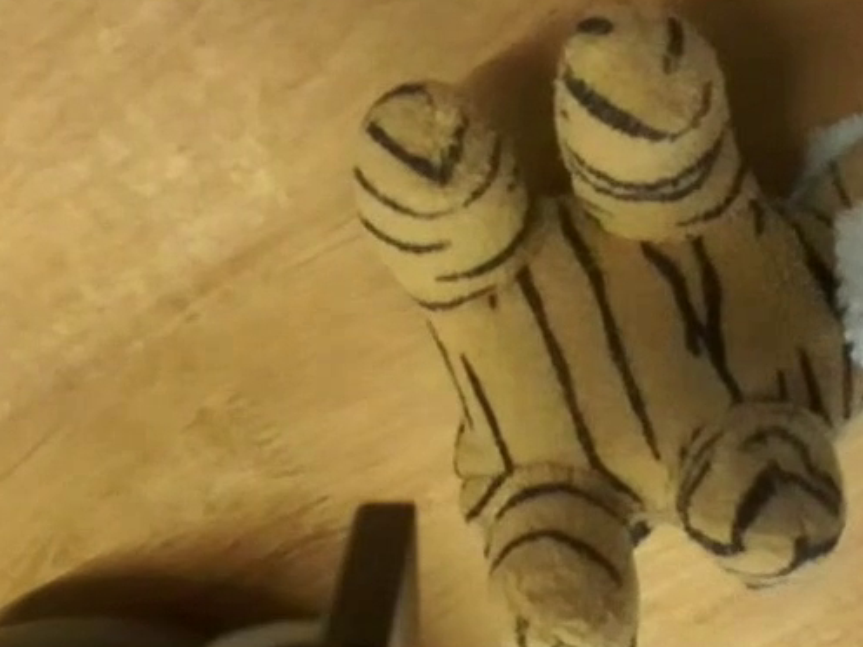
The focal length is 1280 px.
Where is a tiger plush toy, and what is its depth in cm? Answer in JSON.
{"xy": [677, 315], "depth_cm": 22.9}
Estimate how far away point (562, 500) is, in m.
0.231
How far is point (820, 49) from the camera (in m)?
0.255
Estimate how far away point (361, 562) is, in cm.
13.9
